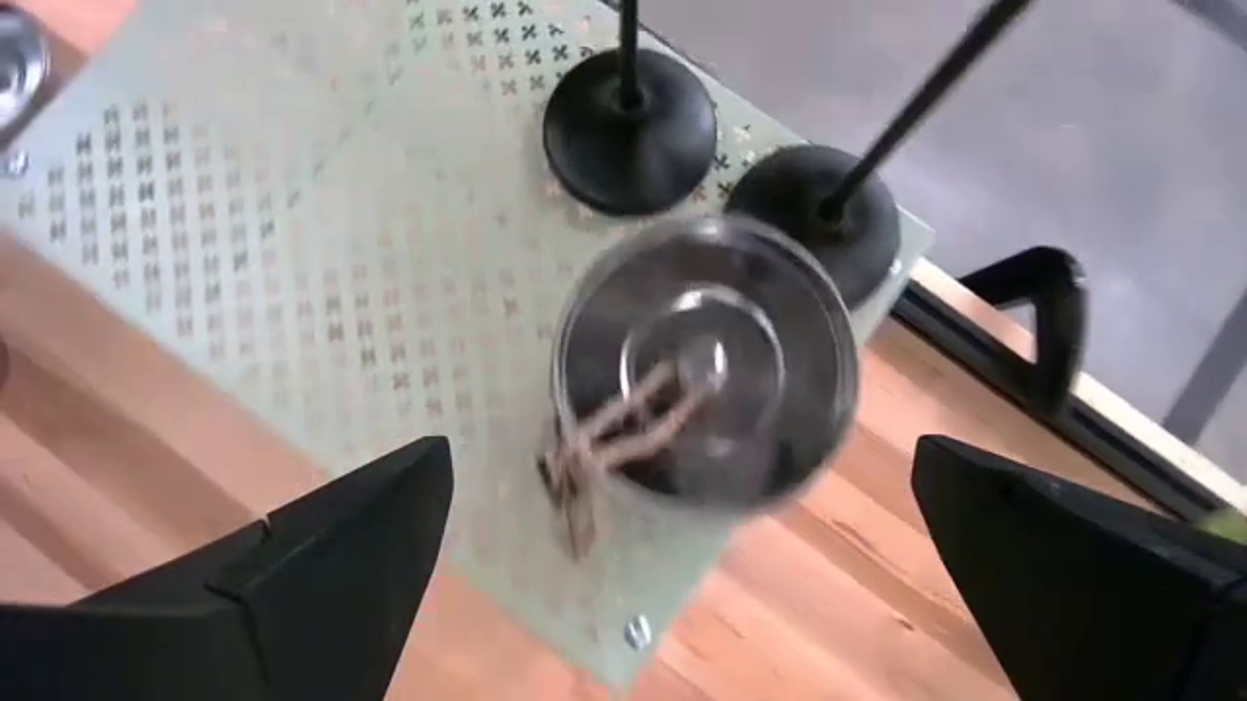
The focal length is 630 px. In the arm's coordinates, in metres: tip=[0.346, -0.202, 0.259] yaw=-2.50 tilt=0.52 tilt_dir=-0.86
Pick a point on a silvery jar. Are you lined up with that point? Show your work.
Silvery jar: pixel (706, 380)
Where the gripper would land: (686, 457)
Error right in the picture ≈ 0.005 m
Error up in the picture ≈ 0.019 m
Picture right, in the arm's axes = (cos(yaw), sin(yaw)) = (cos(-2.50), sin(-2.50)) = (-0.801, -0.598)
Picture up, in the arm's axes = (-sin(yaw), cos(yaw)) = (0.598, -0.801)
Move = error right × picture right + error up × picture up = 0.005 × (-0.801, -0.598) + 0.019 × (0.598, -0.801) = (0.007, -0.018) m
Target = tip + move = (0.346, -0.202) + (0.007, -0.018) = (0.353, -0.220) m
Length of the move = √(0.007² + (-0.018)²) = 0.019 m
Lined up (within 0.02 m)? 0.019 < 0.02, so yes
